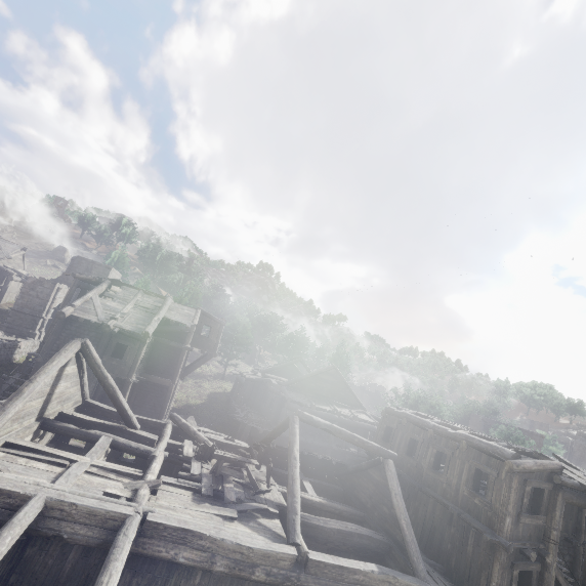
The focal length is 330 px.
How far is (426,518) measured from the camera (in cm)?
1421

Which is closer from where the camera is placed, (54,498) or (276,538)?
(54,498)

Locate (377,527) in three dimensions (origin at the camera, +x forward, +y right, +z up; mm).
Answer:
(12963, 3469, -9691)

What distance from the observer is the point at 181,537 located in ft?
27.5

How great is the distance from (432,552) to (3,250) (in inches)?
2018

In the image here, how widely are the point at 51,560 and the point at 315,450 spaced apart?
22.5 metres

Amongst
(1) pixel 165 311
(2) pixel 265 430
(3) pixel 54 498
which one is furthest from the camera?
(2) pixel 265 430

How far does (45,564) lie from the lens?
7.55 metres

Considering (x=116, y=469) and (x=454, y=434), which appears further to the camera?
(x=454, y=434)

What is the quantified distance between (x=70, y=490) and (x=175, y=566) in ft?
11.1

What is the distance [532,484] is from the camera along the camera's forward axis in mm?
11729

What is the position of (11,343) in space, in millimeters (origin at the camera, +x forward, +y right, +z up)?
(26564, -22618, -4263)

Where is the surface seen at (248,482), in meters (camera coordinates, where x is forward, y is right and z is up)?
(12.41, -1.73, -7.41)

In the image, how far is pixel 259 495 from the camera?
11725mm

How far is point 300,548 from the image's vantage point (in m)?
9.37

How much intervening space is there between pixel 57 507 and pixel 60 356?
214 inches

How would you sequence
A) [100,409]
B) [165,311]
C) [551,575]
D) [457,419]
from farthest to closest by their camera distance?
[457,419] > [165,311] > [100,409] > [551,575]

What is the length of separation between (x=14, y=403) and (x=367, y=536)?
41.2 feet

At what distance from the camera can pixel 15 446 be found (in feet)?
32.3

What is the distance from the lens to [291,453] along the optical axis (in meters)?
12.3

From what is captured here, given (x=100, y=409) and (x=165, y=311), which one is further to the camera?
(x=165, y=311)

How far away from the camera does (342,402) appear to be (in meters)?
29.4

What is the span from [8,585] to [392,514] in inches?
471
